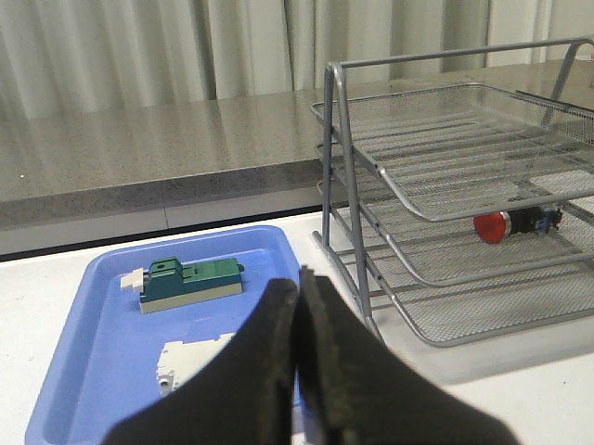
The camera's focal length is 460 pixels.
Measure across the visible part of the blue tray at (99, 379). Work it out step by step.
Physical size ≈ 32.3 cm
Edge pixels: (35, 406), (246, 228)
Size in the image = √((246 - 35)² + (406 - 228)²) = 276 px
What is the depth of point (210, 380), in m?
0.071
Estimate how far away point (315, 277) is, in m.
0.114
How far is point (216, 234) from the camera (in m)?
0.632
